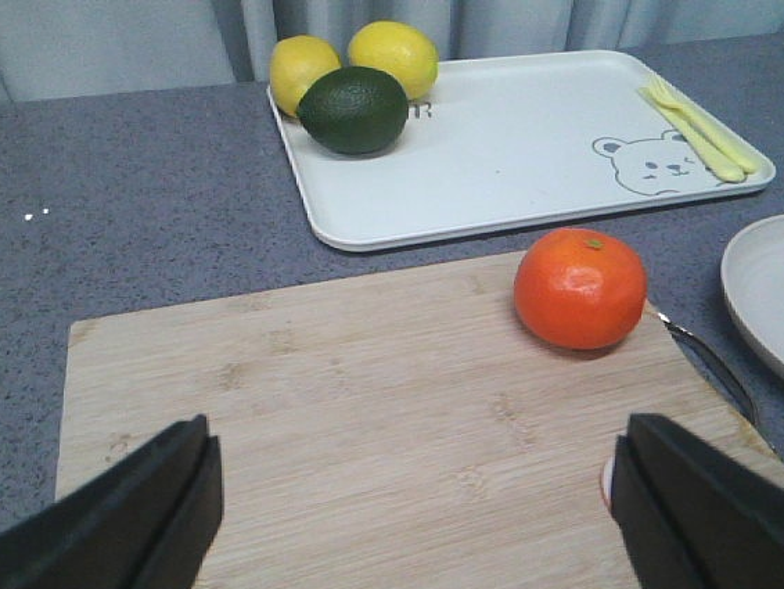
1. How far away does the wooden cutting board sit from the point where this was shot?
32.5 cm
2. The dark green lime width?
7.4 cm
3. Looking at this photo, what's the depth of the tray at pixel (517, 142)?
58.0 cm
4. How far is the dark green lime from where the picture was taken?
50.6 cm
